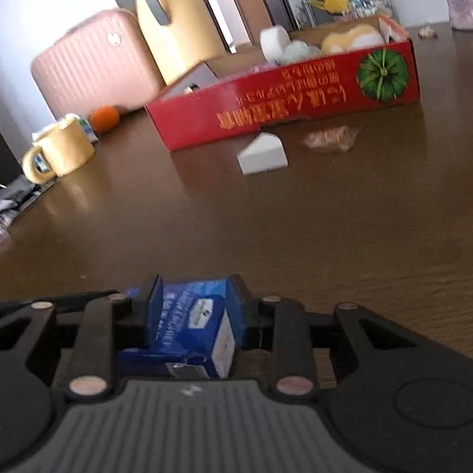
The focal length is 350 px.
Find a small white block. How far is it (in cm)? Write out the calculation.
Pixel: (264, 154)
Edge pixels: (237, 158), (282, 147)
Size in the image = √((282 - 237)² + (158 - 147)²) = 46 px
Physical size ≈ 4.3 cm
Distance = focal length × physical size / size in the image = 350 × 4.3 / 46 = 32.7 cm
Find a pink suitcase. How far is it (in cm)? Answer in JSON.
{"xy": [101, 64], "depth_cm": 71.6}
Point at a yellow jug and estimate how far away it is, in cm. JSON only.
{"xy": [177, 26], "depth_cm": 59.2}
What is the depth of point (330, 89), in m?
0.339
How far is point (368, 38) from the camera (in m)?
0.406
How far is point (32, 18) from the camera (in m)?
2.800
